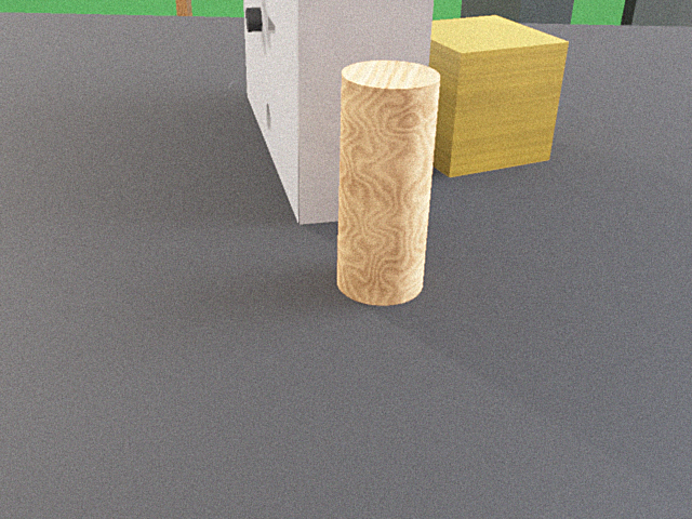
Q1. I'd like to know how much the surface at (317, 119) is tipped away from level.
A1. 90 deg

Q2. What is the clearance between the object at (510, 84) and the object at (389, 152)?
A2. 3.4 inches

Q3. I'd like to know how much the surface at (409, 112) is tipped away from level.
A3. 90 deg

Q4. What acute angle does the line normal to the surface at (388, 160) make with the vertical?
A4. 90 deg

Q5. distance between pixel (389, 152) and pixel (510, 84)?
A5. 5.4 inches

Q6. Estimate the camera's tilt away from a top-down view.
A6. 60 deg

